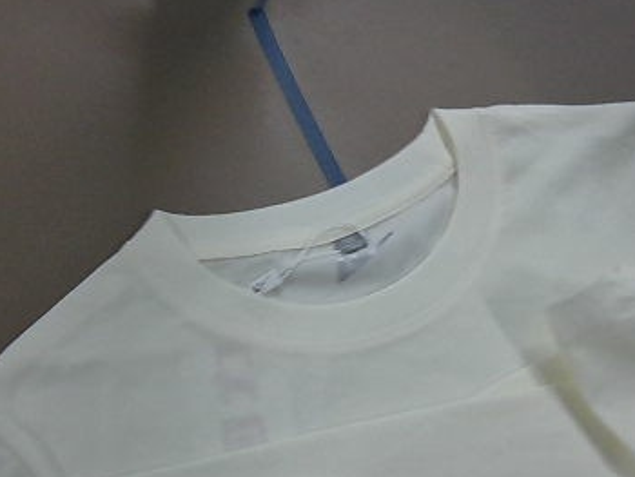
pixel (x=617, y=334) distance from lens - 42.3 cm
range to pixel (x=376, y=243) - 43.9 cm
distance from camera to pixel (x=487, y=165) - 46.2 cm
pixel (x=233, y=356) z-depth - 41.0 cm
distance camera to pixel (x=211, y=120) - 46.8 cm
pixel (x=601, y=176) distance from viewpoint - 46.1 cm
